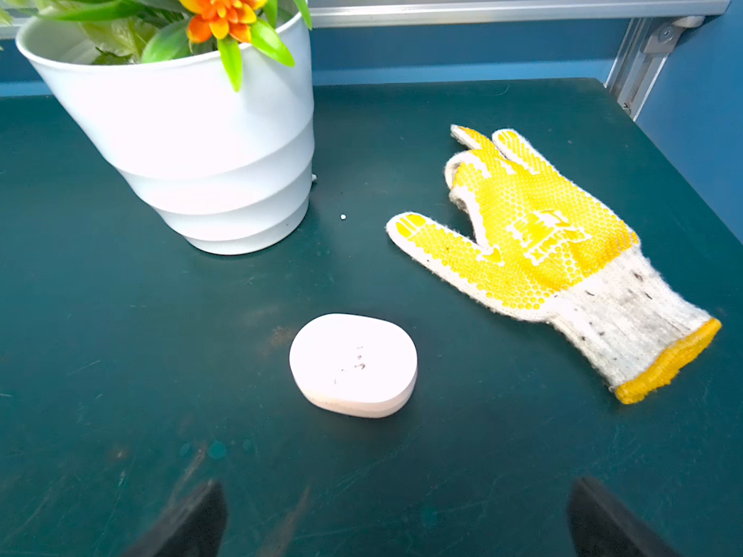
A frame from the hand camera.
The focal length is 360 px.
Q1. With the camera turning leftward, would whatever is at the centre of the current view leave the shot later or earlier than the white plant pot seen at (211, 150)?
A) earlier B) later
A1. A

Q2. Would the yellow-dotted work glove sit on the left once the photo is rotated through 180 degrees?
A) no B) yes
A2. B

Q3. Suppose a hand presses on the camera-view right side of the yellow-dotted work glove and shoves it sideways; will the yellow-dotted work glove go away from the gripper or toward the gripper?
A) toward the gripper B) away from the gripper
A3. A

